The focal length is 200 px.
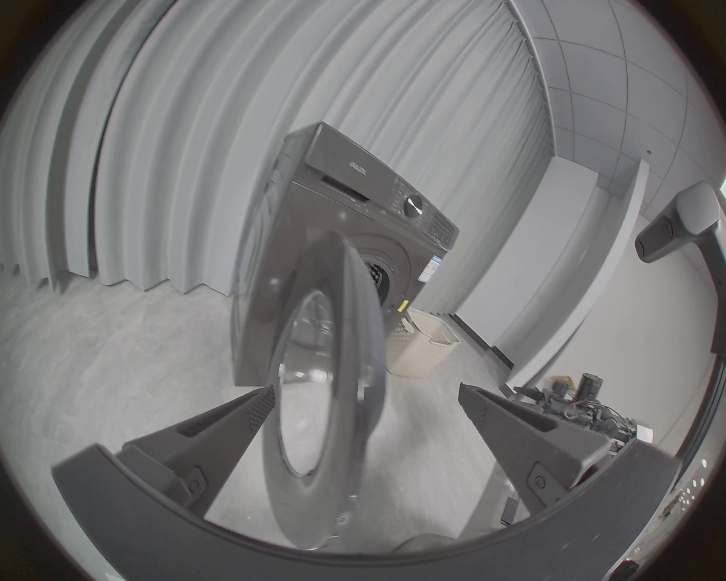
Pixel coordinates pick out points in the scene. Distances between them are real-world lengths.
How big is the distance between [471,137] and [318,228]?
140.1 centimetres

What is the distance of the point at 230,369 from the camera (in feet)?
2.125

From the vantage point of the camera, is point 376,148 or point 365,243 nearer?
point 365,243

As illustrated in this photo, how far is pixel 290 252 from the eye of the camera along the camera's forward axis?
415 mm

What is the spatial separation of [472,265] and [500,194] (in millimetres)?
844

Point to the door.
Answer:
(333, 379)

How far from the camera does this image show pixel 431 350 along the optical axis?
42.01 inches

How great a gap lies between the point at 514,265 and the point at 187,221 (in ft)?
10.278

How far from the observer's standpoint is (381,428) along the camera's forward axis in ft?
2.523

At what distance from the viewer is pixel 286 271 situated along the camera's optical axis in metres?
0.436

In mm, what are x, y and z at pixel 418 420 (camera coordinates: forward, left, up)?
(896, -297, -686)

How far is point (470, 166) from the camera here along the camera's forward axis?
1.198 meters

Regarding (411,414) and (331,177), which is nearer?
(331,177)

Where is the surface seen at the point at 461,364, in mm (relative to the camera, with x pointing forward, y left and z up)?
(1662, -938, -704)

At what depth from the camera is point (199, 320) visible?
28.63 inches

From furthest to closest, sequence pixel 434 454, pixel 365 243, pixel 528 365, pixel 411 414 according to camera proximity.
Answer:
pixel 528 365
pixel 411 414
pixel 434 454
pixel 365 243

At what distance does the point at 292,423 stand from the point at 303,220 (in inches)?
26.88

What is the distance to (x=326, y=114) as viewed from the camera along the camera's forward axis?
25.16 inches
